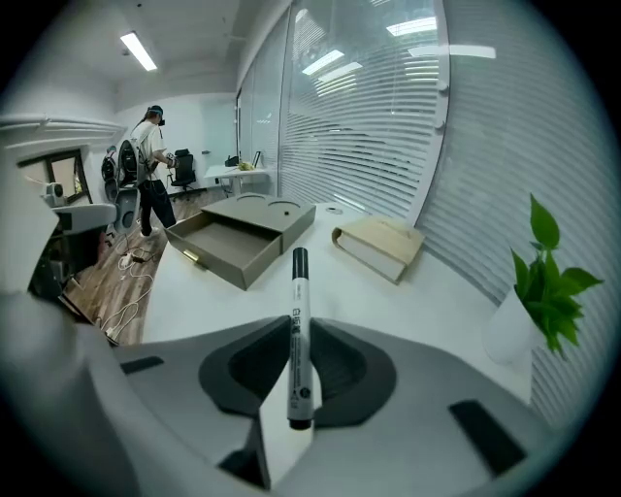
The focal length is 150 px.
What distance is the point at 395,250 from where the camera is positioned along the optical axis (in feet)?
0.797

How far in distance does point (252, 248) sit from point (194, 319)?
165mm

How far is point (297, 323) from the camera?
112 mm

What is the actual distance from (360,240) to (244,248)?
0.230 metres

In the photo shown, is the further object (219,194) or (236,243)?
(219,194)

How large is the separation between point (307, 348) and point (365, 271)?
7.84 inches

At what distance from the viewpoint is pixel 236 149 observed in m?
2.797

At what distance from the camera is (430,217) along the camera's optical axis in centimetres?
33.5

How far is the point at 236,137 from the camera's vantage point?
8.744 ft

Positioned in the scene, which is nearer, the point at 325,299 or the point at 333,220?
the point at 325,299

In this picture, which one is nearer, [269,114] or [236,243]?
[236,243]

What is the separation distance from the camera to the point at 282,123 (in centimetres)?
91.5

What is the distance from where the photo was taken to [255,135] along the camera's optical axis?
4.936 feet

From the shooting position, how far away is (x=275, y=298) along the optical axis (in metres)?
0.200

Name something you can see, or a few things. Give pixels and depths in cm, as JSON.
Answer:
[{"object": "marker", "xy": [298, 292], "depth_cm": 12.7}]

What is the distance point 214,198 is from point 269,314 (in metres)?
3.168

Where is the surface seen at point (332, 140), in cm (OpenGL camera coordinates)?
(12.1, 48.4, -57.3)

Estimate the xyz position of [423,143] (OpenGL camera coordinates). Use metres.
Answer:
(0.322, 0.284, -0.285)
